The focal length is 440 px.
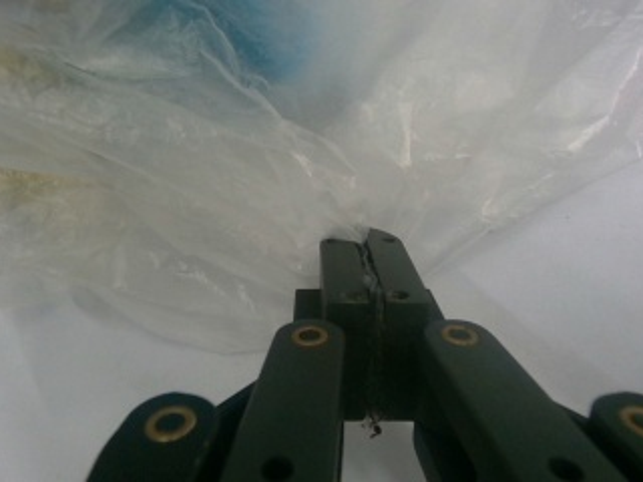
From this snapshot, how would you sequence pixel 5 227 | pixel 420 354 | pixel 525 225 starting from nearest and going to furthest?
pixel 420 354 → pixel 525 225 → pixel 5 227

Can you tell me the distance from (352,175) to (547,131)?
2.09 inches

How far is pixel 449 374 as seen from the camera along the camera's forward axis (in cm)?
6.3

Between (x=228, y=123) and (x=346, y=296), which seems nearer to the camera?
(x=346, y=296)

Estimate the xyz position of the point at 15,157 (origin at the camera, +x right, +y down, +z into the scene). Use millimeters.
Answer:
(-102, -28, 144)

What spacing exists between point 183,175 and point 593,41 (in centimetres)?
13.1

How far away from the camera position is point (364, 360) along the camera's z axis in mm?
80

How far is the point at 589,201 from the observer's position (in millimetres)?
101

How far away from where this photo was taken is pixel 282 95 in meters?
0.143

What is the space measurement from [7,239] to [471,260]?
0.124m

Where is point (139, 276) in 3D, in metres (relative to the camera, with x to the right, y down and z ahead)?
(-0.047, 0.009, 0.114)

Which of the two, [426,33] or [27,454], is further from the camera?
[426,33]

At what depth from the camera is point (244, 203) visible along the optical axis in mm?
125

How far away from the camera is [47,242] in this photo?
4.79 inches

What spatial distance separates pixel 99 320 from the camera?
9.8 centimetres

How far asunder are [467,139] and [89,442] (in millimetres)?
124

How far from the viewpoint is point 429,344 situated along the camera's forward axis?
7.1 cm

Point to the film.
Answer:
[298,201]
